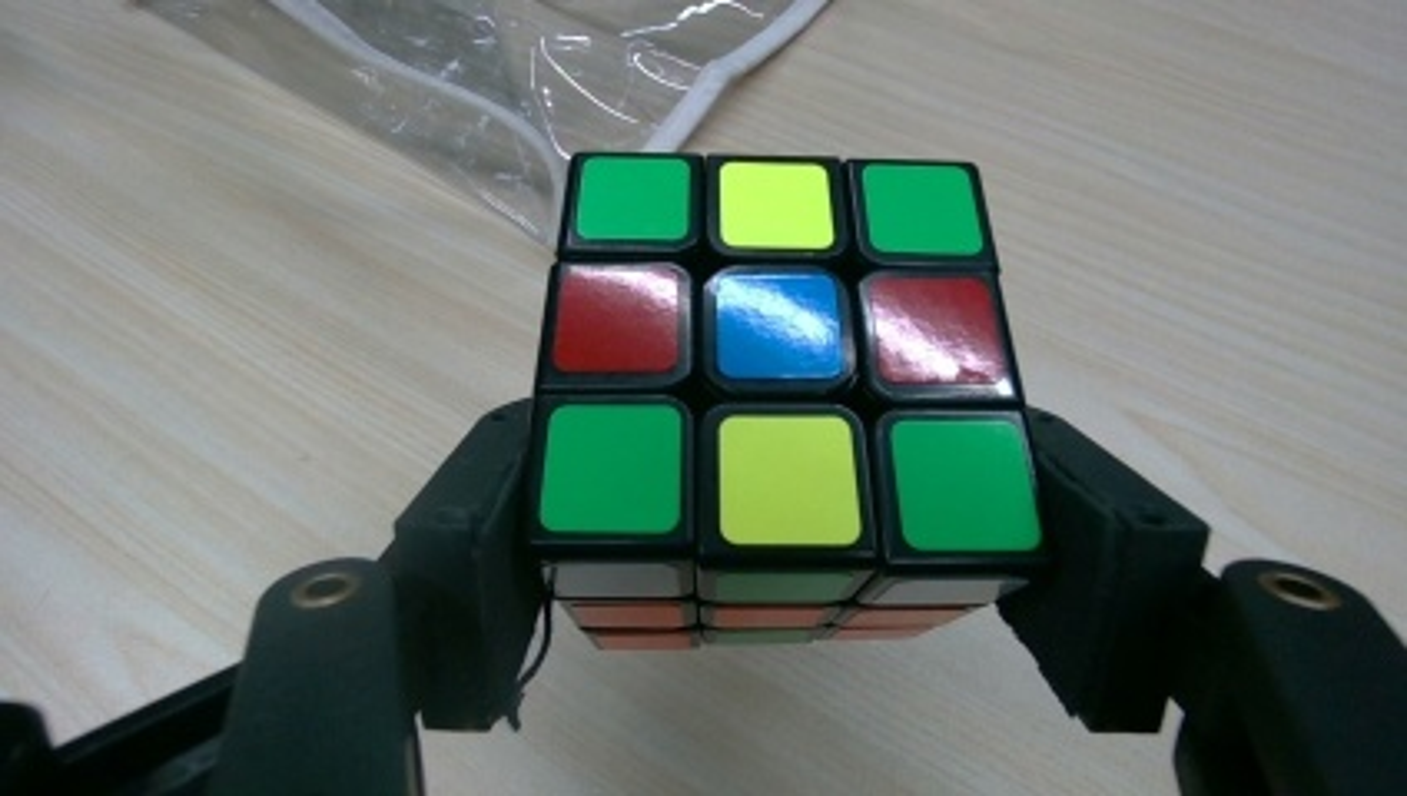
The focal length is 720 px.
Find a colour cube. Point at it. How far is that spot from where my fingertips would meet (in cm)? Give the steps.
Where the fingertips would meet: at (759, 439), depth ≈ 11.2 cm
Colour cube: at (784, 475), depth ≈ 7.6 cm
Ahead = object depth - fingertip depth = 7.6 - 11.2 = -3.6 cm
Right of the fingertips ≈ 0.0 cm
Down from the fingertips ≈ 0.2 cm
Total distance = √(ahead² + right² + down²) = √((-3.6)² + 0.0² + 0.2²) = 3.6 cm
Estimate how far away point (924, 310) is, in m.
0.086
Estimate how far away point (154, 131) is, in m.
0.266
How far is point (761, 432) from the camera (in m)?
0.078
